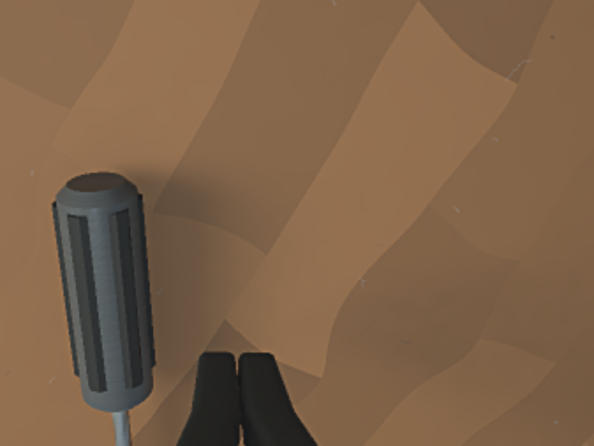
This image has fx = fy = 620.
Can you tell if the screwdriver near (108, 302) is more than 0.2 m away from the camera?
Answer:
no
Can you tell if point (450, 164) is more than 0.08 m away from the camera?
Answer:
yes
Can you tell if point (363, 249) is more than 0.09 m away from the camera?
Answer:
yes
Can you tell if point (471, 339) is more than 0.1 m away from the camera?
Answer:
yes
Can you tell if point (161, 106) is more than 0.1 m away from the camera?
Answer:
yes
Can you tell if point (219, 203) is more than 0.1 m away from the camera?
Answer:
yes
